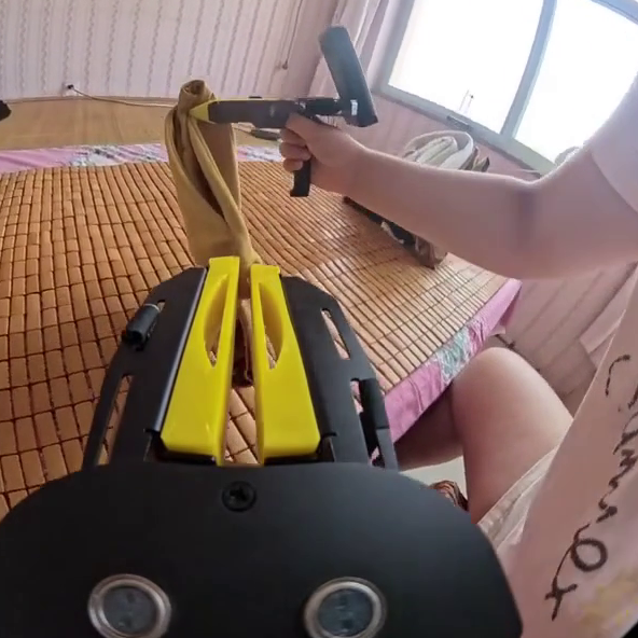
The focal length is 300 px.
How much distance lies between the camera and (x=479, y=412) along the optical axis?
1.770 ft

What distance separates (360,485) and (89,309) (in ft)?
1.644

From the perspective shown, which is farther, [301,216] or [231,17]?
[231,17]

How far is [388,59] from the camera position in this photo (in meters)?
1.874

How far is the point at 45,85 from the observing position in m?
0.911

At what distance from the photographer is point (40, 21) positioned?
59.7 centimetres

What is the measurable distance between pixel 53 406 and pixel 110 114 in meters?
1.491

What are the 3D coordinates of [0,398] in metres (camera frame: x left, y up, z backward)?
(0.389, -0.131, -0.240)

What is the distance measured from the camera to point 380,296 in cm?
72.2

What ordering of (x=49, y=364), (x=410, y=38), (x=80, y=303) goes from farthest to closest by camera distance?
(x=410, y=38)
(x=80, y=303)
(x=49, y=364)

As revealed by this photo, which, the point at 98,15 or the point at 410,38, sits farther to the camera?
the point at 410,38

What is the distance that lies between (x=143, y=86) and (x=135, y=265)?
5.970 ft

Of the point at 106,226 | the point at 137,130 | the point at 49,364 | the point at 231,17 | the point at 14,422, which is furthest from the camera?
the point at 231,17

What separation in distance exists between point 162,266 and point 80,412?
31.8 cm

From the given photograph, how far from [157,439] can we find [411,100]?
8.551ft

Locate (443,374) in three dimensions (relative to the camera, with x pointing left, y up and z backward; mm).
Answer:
(-275, -127, -653)

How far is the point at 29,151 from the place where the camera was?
58.1 centimetres

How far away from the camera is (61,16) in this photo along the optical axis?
667mm

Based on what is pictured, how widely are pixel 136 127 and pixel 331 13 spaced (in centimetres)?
206.7

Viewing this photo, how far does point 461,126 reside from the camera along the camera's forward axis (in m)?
1.732

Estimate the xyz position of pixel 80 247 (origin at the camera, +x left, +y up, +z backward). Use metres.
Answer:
(0.462, 0.123, -0.453)

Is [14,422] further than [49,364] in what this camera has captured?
No

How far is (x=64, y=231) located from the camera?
1.506 feet
